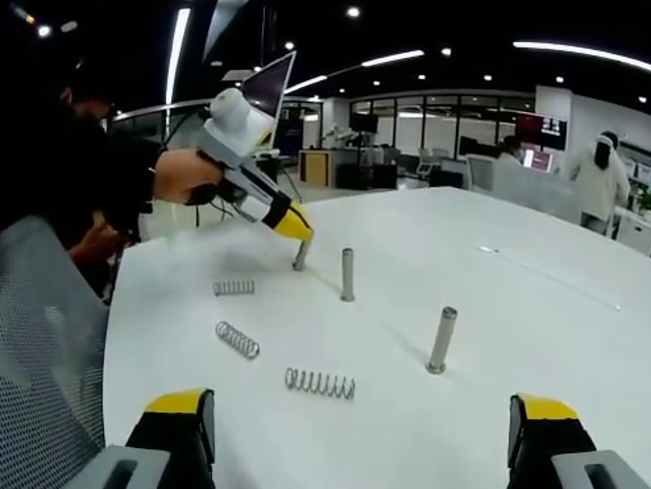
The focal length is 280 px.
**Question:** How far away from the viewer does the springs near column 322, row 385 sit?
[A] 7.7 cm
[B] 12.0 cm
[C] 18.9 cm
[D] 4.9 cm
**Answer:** [C] 18.9 cm

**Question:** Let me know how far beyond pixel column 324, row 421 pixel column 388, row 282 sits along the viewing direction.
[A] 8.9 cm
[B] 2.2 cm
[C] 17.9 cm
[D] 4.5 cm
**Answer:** [C] 17.9 cm

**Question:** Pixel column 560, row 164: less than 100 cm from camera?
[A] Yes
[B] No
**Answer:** [B] No

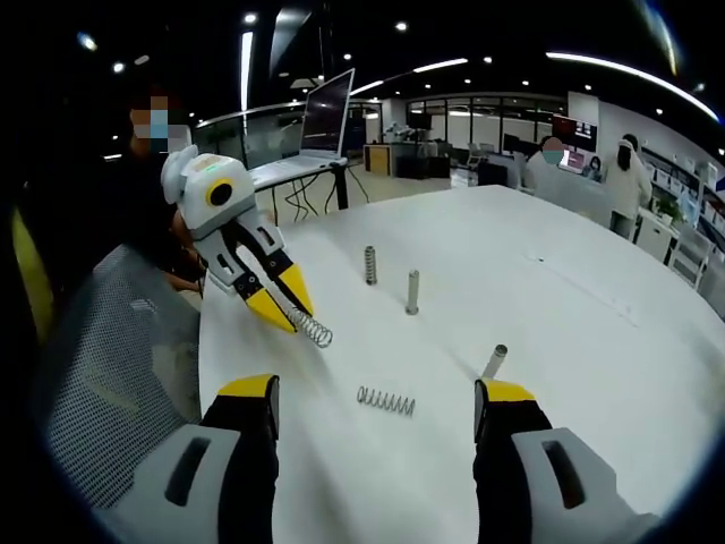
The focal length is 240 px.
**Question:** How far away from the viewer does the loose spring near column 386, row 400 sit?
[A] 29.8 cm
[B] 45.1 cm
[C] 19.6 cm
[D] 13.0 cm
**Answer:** [C] 19.6 cm

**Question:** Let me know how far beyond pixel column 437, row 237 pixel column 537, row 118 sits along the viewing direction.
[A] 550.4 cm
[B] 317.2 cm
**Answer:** [B] 317.2 cm

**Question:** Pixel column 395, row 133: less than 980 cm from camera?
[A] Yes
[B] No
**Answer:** [A] Yes

